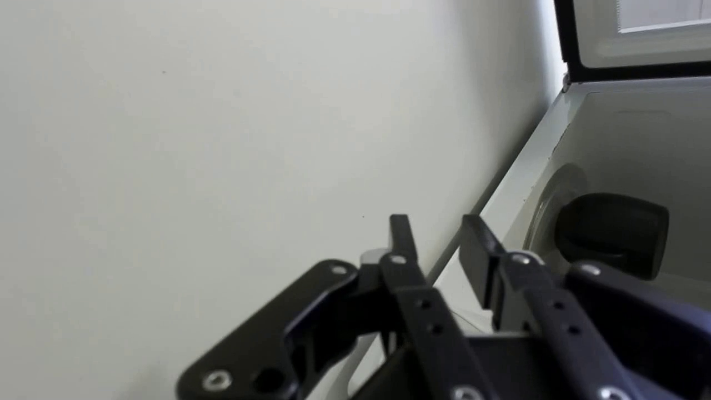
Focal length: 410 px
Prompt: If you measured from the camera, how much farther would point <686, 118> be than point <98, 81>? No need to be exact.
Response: About 298 mm further away.

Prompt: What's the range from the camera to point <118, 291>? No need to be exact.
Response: Roughly 203 mm.

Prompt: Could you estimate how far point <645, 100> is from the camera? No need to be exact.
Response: Roughly 495 mm from the viewpoint.

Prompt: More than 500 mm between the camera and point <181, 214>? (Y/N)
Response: N

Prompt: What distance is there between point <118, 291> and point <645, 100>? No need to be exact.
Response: I get 576 mm.

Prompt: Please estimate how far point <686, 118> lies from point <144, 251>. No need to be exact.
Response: I get 576 mm.

